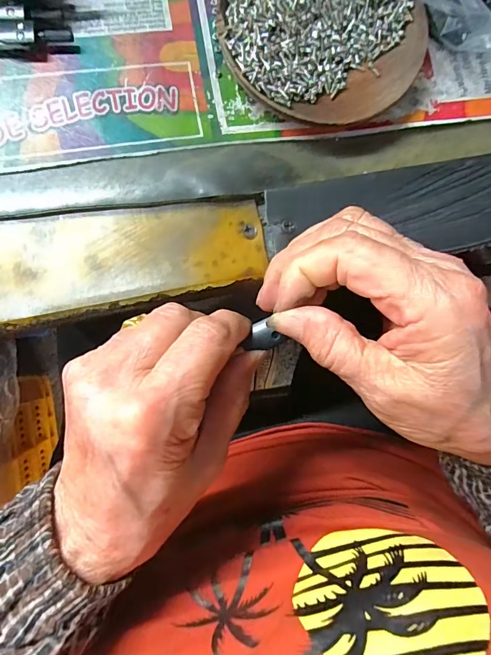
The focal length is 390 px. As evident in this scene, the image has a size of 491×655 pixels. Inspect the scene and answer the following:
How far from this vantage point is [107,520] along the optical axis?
0.139 metres

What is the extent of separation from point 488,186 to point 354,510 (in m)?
0.203

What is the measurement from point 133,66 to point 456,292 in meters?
0.205

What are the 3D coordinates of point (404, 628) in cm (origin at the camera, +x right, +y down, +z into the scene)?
(6.5, 12.3, 16.5)

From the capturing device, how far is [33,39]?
0.644 ft

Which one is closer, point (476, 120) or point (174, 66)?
point (174, 66)

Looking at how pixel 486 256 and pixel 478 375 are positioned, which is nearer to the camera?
pixel 478 375

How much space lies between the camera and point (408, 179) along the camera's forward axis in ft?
0.725

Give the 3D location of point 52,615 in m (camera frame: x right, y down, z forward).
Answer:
(-0.076, 0.112, 0.150)

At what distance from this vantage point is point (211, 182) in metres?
0.209

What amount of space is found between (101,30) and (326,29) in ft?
0.412

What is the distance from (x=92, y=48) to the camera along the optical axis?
209mm

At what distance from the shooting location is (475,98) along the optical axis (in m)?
0.240

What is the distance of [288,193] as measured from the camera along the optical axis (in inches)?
8.32

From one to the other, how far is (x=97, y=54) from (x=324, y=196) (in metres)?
0.150

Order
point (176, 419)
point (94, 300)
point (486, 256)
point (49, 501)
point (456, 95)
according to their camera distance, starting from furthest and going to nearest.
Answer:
point (486, 256) > point (456, 95) > point (94, 300) > point (49, 501) > point (176, 419)

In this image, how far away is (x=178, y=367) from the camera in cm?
13.6

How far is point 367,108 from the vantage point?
21.2cm

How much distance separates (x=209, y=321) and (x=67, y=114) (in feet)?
0.491

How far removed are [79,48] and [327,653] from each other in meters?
0.316

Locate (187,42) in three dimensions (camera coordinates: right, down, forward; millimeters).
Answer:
(-34, -164, 217)

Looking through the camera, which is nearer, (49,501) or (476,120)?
(49,501)

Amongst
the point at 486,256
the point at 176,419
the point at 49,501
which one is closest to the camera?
the point at 176,419
